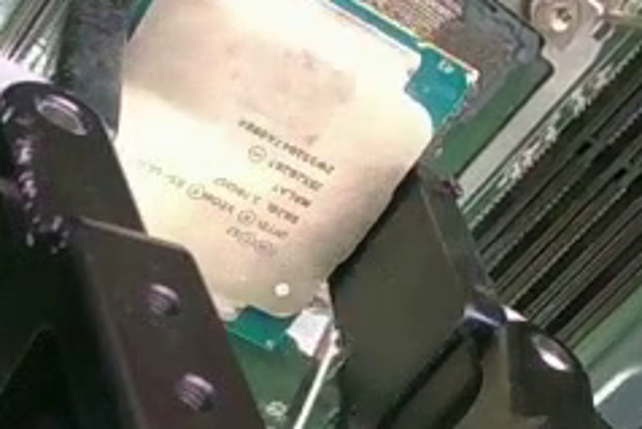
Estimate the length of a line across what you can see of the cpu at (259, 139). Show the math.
Real size ≈ 4.2 cm
Endpoints: (125, 55), (379, 214)
Size in pixels = √((379 - 125)² + (214 - 55)²) = 300 px
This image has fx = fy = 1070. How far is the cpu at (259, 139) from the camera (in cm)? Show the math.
Depth = focal length · real size / size in pixels = 1070 · 4.2 / 300 = 15.0 cm
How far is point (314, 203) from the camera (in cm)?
14.7
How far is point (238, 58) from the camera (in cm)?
13.8
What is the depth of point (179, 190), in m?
0.14
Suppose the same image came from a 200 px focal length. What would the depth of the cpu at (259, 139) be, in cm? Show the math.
Depth = focal length · real size / size in pixels = 200 · 4.2 / 300 = 2.8 cm
